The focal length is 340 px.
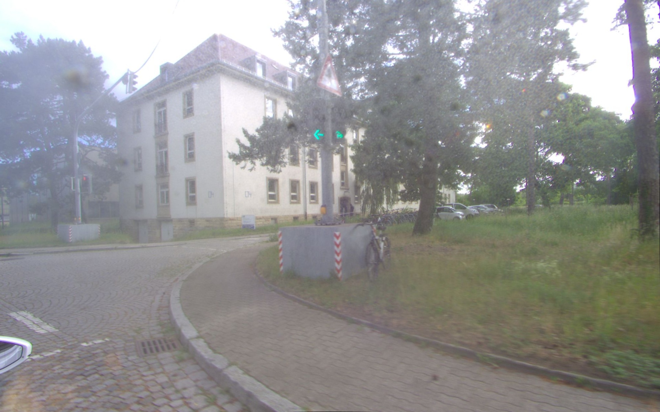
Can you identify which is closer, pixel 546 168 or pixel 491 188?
pixel 546 168

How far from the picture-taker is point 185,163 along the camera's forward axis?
28184mm

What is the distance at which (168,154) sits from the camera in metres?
29.5

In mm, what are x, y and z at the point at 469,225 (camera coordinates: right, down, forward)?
(5915, 548, 14362)

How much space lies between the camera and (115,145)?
126 feet

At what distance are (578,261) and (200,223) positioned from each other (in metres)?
25.5

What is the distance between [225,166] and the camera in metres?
25.5

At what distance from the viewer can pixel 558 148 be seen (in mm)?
38790

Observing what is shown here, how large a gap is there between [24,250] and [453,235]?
62.7 ft

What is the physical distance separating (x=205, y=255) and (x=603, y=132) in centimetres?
4467

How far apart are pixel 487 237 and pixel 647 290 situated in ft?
21.5

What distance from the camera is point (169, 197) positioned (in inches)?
1270

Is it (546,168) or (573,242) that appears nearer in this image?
(573,242)

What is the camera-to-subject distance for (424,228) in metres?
13.4

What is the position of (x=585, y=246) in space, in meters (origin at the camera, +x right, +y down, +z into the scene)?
(7.24, 0.93, 9.59)

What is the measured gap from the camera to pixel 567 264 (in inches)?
269

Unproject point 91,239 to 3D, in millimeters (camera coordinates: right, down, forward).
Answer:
(-12672, 1398, 17923)

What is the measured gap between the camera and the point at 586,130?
37784 mm

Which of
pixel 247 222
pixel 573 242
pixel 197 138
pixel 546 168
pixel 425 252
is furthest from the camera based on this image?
pixel 546 168

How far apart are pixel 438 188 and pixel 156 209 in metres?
26.7

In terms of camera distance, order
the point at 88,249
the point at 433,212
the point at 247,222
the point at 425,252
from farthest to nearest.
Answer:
the point at 247,222 → the point at 88,249 → the point at 433,212 → the point at 425,252

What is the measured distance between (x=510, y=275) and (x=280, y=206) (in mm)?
25946

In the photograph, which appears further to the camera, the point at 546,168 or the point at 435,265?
the point at 546,168
